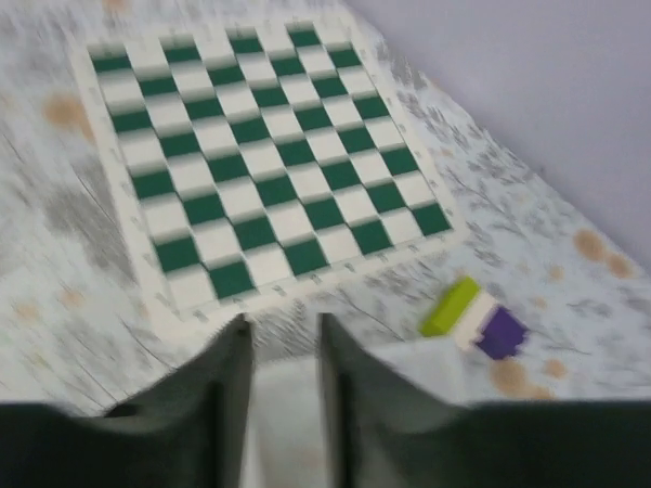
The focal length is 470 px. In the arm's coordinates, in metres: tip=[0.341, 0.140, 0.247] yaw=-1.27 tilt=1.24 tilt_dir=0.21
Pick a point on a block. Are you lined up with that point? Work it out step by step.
Block: at (474, 315)
Going straight down, the gripper lands at: (212, 393)
Error right in the image ≈ 0.229 m
Error up in the image ≈ 0.069 m
Image right, in the arm's axes = (cos(yaw), sin(yaw)) = (cos(-1.27), sin(-1.27)) = (0.296, -0.955)
Image up, in the arm's axes = (-sin(yaw), cos(yaw)) = (0.955, 0.296)
Move = error right · image right + error up · image up = 0.229 · (0.296, -0.955) + 0.069 · (0.955, 0.296) = (0.134, -0.198) m
Goal = tip + move = (0.341, 0.140) + (0.134, -0.198) = (0.475, -0.058) m
Distance to move = √(0.134² + (-0.198)²) = 0.239 m
Lined up (within 0.02 m)? 0.239 ≥ 0.02, so no
